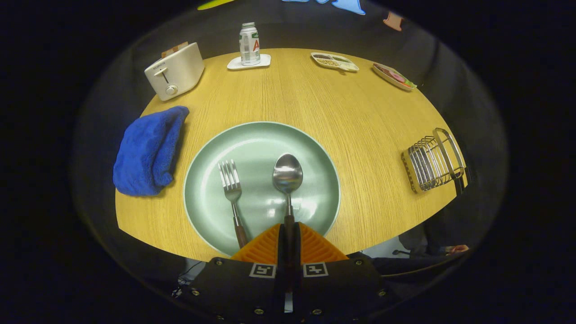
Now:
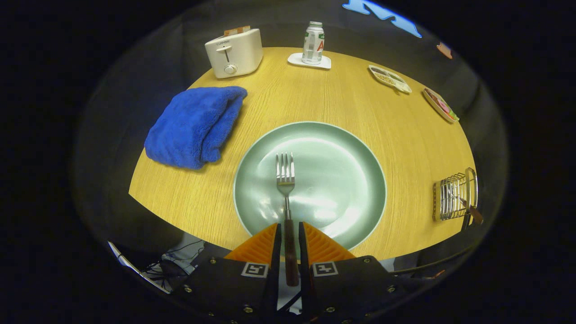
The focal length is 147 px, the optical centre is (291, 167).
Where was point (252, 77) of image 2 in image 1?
[194, 92]
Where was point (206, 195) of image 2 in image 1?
[171, 215]
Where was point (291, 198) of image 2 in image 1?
[241, 204]
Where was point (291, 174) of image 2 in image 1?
[236, 180]
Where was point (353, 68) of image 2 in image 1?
[294, 59]
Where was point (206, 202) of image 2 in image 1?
[174, 222]
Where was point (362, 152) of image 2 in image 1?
[303, 142]
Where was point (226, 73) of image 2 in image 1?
[168, 94]
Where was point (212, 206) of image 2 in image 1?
[179, 225]
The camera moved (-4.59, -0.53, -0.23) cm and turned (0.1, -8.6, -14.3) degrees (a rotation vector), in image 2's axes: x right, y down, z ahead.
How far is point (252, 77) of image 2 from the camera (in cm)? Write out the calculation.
Same point in image 1: (194, 92)
Lens distortion: too large to triangulate
Depth ≈ 28.9 cm
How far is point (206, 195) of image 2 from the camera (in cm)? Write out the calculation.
Same point in image 1: (171, 215)
Lens distortion: too large to triangulate
Depth ≈ 17.8 cm
